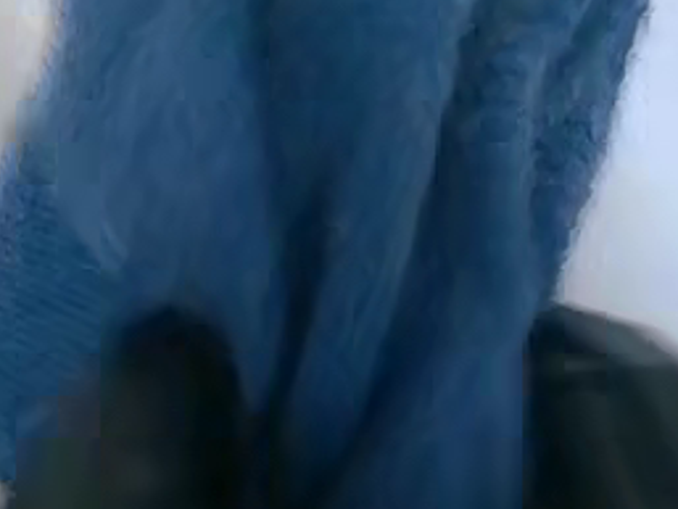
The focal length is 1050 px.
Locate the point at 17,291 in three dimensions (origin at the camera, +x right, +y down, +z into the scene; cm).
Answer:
(-3.2, 0.4, 10.2)

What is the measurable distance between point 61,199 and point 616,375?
0.051m

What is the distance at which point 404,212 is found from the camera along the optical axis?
0.078m

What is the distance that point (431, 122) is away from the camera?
0.079m

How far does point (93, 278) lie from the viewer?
0.098m

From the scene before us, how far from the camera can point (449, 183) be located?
0.267ft

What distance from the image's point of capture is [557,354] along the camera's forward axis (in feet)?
0.251

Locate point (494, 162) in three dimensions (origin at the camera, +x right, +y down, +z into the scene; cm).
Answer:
(1.2, -0.7, 8.0)

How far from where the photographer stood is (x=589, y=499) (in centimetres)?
6.9

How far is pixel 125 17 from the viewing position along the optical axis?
8.7 cm

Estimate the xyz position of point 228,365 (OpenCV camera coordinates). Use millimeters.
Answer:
(-9, 9, 84)

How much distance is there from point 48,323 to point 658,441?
0.194 ft

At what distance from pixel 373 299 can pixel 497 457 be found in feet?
0.047

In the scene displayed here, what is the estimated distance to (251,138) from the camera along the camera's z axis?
0.085 m

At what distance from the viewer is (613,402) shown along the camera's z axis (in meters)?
0.072
